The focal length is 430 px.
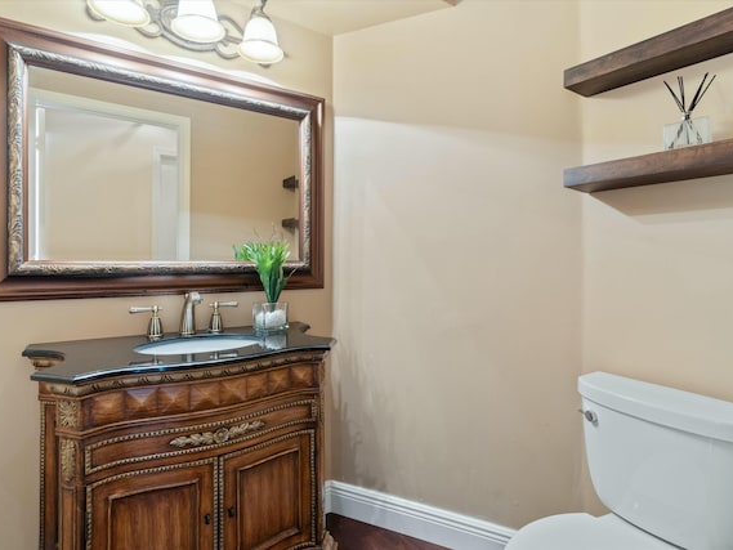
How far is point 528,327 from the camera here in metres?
1.66

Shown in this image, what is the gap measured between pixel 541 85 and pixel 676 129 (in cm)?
51

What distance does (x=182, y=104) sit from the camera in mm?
1693

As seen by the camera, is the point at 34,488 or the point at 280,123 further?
the point at 280,123

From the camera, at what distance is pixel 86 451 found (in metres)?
1.08

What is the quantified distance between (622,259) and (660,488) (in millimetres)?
704

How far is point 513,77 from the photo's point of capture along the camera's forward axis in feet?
5.52

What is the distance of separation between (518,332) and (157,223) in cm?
145

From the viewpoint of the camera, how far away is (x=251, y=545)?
1.34m

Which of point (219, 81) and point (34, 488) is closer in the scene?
point (34, 488)

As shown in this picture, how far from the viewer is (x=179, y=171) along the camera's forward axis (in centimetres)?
170

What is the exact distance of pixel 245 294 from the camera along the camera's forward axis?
6.06 ft

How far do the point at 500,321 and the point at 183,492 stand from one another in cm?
123

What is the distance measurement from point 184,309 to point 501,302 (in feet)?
3.97

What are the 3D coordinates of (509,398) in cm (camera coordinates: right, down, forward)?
(55, 48, 169)

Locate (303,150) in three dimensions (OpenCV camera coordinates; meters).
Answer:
(-0.29, -0.58, 2.00)

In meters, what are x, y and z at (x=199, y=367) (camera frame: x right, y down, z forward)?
(-0.47, 0.26, 1.19)

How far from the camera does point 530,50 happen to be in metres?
1.65

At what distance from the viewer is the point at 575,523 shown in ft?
3.96

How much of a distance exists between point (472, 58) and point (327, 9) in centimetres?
67

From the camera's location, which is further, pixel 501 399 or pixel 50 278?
pixel 501 399
